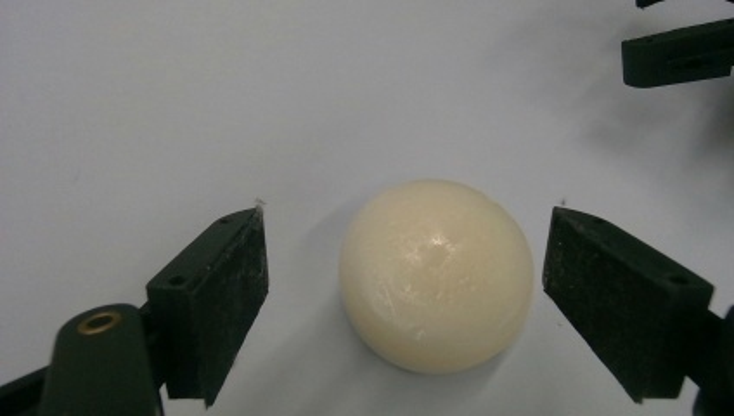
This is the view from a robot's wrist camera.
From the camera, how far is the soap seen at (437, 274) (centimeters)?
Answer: 11.5 centimeters
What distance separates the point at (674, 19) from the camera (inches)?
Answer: 10.7 inches
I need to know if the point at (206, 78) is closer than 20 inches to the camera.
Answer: Yes
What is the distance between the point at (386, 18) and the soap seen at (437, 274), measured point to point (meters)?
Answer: 0.210 meters
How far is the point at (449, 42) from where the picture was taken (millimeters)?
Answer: 247 millimeters
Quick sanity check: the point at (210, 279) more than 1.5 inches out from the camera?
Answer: Yes
